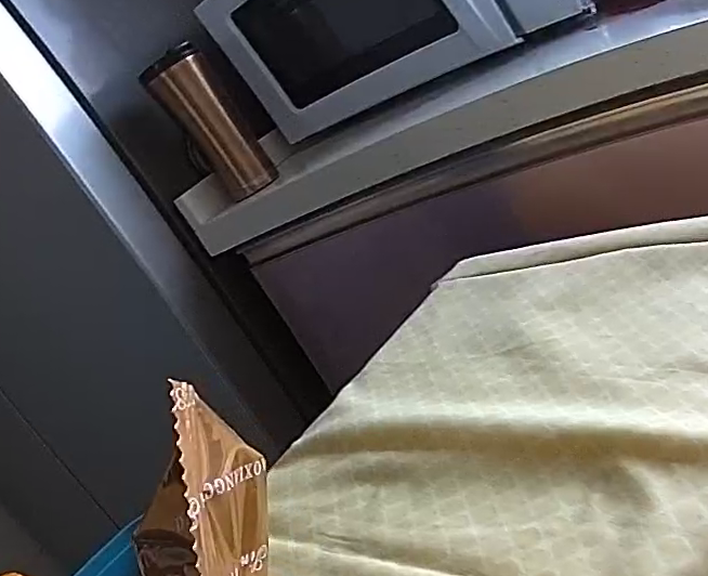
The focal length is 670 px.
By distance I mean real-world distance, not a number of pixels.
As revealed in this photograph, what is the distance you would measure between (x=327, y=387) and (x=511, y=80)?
1.510 ft

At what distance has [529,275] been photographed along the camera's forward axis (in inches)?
16.04

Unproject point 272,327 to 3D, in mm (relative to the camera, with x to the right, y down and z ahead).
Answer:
(-106, 51, 859)

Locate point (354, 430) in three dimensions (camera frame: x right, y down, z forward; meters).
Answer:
(0.001, 0.073, 0.338)

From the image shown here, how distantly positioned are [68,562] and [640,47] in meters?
1.519

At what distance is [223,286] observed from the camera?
82.1 cm

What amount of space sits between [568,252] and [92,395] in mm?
760

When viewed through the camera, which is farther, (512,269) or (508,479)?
(512,269)

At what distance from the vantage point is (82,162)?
28.20 inches

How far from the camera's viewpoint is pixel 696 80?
0.497 meters

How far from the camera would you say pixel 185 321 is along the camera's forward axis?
30.19 inches

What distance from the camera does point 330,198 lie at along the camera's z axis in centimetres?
70.4

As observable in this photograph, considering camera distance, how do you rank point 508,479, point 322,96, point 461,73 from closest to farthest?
point 508,479 → point 461,73 → point 322,96

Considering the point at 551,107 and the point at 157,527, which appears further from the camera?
the point at 551,107

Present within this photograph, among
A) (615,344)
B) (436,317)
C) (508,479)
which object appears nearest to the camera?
(508,479)

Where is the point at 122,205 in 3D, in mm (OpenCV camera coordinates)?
(-262, -104, 743)

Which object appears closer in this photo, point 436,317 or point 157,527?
point 157,527

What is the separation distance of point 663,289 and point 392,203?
1.260 ft

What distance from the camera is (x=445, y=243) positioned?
67.9cm

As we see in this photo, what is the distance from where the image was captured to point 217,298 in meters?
0.813

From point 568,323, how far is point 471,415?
84 millimetres

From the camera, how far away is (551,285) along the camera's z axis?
38.2 cm

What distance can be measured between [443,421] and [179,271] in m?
0.544
